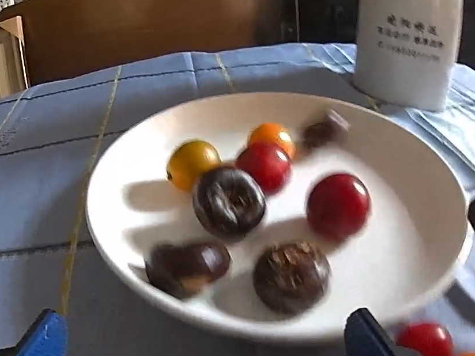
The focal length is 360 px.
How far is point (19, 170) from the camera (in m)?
0.323
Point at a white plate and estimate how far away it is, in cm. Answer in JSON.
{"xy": [394, 267], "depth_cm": 18.9}
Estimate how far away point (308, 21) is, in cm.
100.3
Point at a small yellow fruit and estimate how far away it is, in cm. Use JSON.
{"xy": [192, 158], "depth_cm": 23.7}
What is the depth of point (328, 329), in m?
0.134
